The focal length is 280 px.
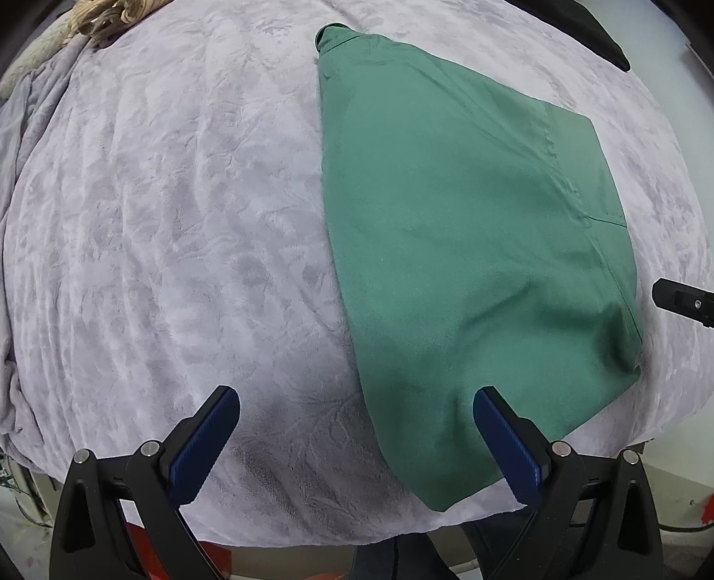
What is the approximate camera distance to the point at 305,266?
19.0cm

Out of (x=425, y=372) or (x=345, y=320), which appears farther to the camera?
(x=345, y=320)

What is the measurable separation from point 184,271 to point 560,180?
11.37 inches

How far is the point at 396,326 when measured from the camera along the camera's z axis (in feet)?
0.44

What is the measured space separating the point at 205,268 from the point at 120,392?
0.430 ft

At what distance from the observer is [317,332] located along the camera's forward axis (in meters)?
0.18

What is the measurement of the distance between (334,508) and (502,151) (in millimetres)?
278

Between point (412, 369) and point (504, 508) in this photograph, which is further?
point (504, 508)

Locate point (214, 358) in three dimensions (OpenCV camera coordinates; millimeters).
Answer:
(-98, 46, 174)

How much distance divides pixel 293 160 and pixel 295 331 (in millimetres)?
134

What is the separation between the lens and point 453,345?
0.13 m

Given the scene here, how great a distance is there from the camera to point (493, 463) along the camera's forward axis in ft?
0.40

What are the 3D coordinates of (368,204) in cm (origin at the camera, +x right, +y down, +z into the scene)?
(0.6, -4.6, 14.6)

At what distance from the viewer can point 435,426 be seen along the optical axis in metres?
0.13

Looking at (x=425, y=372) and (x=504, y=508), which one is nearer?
(x=425, y=372)

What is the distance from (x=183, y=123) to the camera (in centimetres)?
20.9

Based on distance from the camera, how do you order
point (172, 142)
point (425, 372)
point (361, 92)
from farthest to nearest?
point (172, 142) → point (361, 92) → point (425, 372)

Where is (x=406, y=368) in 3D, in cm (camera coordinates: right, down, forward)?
(2.4, 3.8, 13.2)

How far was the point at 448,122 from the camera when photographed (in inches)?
6.12

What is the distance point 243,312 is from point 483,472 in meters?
0.18

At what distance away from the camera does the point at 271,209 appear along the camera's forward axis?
198 mm

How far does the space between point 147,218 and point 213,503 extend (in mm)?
240

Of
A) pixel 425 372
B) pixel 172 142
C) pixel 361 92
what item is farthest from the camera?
pixel 172 142
